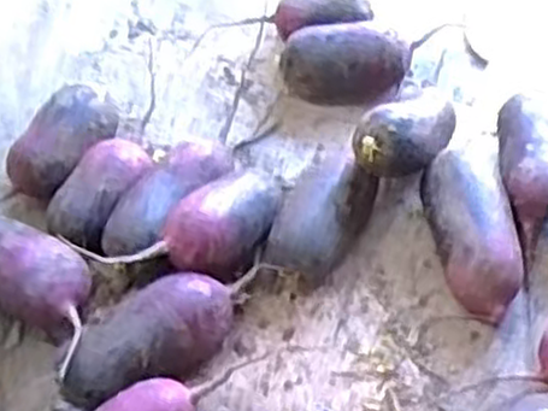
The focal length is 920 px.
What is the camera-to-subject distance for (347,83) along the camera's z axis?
2.714 ft

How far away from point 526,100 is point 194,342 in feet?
1.120

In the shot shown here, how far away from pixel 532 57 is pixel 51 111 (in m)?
0.436

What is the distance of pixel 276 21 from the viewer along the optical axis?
0.867 m

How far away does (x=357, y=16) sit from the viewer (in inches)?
33.55

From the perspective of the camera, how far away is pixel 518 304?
2.323ft

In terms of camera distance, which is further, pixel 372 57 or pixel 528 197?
pixel 372 57

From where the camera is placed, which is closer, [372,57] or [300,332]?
[300,332]

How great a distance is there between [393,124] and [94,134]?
0.262m

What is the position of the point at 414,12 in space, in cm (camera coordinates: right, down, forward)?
(13.7, -18.6, 89.0)

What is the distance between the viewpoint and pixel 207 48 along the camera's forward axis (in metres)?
0.910

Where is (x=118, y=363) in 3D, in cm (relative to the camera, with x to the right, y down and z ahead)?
(-10.8, 11.2, 66.3)

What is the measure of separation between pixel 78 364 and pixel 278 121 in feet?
0.991

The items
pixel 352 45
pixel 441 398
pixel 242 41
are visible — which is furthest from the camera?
pixel 242 41

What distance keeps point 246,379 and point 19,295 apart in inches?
7.11

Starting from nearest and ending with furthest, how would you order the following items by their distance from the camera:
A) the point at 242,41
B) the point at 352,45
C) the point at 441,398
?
the point at 441,398
the point at 352,45
the point at 242,41

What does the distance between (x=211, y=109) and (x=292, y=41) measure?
0.342 ft

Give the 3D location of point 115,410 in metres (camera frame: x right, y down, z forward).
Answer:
(-0.108, 0.141, 0.645)

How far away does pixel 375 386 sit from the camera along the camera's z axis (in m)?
0.685

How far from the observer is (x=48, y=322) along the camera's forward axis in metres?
0.725

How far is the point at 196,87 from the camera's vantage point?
88.9 cm

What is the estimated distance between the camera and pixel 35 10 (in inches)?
37.90

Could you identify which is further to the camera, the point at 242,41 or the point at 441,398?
the point at 242,41
